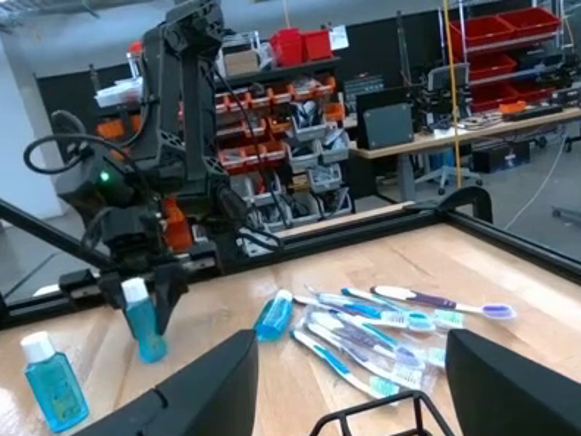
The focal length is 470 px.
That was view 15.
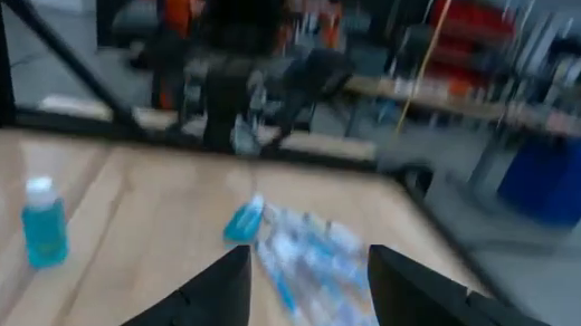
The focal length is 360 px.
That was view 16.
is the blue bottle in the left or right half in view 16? Left.
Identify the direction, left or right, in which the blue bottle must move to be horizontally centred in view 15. Right.
